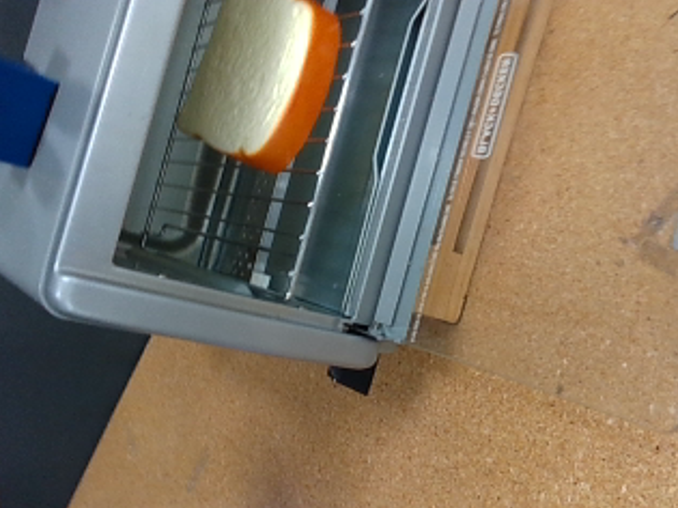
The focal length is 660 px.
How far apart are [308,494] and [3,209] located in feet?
0.969

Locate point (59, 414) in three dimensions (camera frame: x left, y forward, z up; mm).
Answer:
(326, 779, -187)

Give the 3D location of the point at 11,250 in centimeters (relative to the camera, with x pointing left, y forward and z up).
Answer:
(17.7, 36.1, 0.2)

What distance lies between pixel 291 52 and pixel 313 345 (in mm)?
161

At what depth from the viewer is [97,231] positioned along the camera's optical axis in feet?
1.017

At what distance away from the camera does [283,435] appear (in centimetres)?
54.7

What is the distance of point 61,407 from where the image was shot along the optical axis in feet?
2.547

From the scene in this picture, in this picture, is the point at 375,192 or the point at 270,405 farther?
the point at 270,405

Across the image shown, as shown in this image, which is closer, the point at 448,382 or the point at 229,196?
the point at 448,382

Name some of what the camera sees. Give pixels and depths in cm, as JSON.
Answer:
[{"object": "oven", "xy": [231, 287], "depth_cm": 37.3}, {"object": "toast", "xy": [263, 78], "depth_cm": 37.9}]

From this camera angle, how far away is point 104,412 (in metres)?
0.809

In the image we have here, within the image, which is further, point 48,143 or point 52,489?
point 52,489

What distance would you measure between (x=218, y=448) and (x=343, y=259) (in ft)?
0.954

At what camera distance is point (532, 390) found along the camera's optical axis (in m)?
0.379

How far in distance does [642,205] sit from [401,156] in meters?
0.134

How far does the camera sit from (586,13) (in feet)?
1.343

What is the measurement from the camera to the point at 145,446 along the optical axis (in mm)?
728

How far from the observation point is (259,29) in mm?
395
